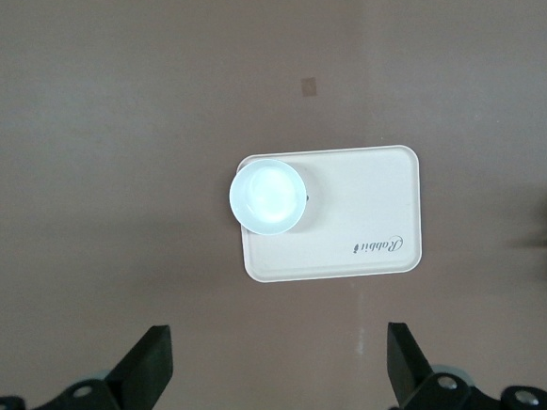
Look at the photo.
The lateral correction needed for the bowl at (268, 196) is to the left.
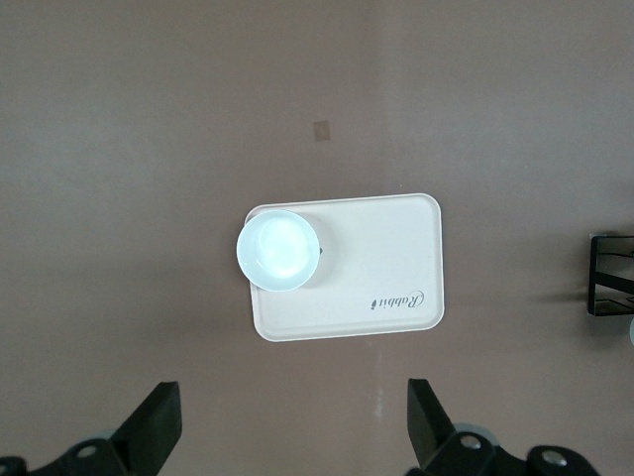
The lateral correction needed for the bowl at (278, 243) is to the left.
